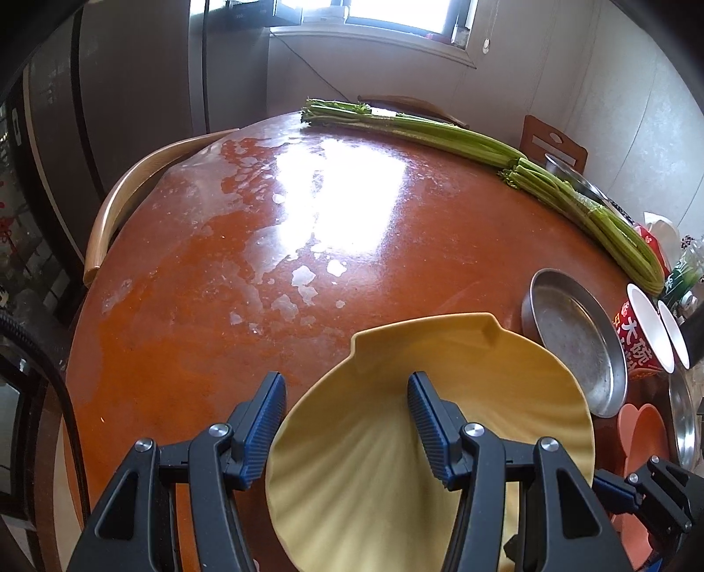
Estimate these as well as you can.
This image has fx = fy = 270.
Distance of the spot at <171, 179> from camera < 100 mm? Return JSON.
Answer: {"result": false}
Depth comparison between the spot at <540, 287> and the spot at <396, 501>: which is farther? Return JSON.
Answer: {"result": "spot at <540, 287>"}
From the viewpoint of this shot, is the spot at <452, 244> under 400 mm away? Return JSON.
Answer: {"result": true}
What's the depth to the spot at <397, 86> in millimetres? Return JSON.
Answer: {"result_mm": 883}
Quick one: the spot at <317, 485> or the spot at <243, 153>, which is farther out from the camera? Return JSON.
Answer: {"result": "spot at <243, 153>"}
